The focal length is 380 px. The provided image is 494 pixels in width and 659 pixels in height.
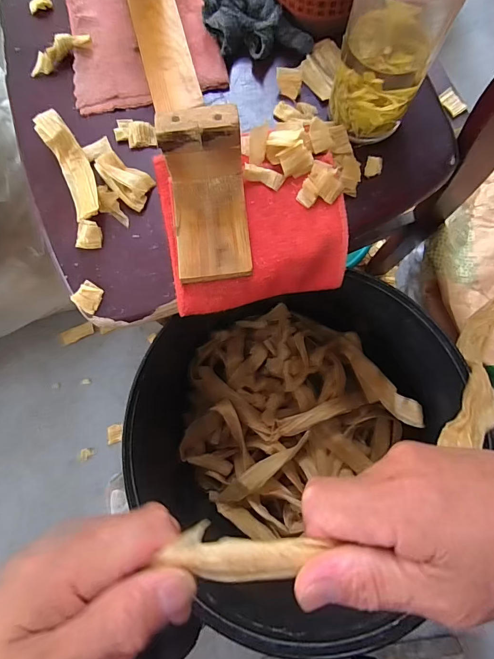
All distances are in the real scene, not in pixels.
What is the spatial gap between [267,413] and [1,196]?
46.2 centimetres

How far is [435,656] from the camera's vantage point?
63.7cm

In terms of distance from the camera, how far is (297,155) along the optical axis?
1.044 feet

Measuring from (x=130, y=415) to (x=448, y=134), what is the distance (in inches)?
15.58

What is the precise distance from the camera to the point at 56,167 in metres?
0.343

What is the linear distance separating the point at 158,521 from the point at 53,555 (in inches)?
1.74

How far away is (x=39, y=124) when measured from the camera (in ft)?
1.081

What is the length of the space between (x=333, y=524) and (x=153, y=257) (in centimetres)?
24.8

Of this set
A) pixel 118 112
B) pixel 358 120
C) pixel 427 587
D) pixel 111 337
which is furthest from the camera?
pixel 111 337

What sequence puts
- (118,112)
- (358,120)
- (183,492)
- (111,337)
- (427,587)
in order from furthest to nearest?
(111,337)
(183,492)
(118,112)
(358,120)
(427,587)

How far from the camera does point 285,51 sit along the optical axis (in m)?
0.356

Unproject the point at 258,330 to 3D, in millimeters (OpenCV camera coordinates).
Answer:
(16, -1, 517)

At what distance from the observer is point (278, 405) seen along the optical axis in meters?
0.490

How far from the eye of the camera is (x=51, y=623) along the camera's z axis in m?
0.161

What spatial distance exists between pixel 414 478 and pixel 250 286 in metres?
0.198

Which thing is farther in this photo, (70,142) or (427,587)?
(70,142)

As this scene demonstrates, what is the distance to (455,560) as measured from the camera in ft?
0.522

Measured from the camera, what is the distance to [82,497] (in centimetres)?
74.3

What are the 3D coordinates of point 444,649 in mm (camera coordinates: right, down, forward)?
(311, 498, 641)

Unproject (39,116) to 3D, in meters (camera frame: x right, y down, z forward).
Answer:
(-0.186, -0.192, 0.329)

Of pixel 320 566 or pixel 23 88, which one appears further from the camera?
pixel 23 88

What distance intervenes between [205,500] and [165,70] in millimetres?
497

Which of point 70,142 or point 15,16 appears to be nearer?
point 70,142
